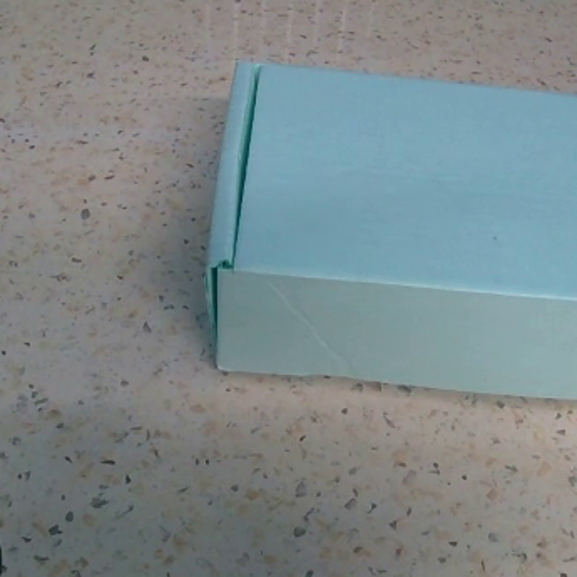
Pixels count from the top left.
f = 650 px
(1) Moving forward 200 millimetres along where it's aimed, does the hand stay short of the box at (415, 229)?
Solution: No.
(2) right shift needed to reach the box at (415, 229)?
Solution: Yes.
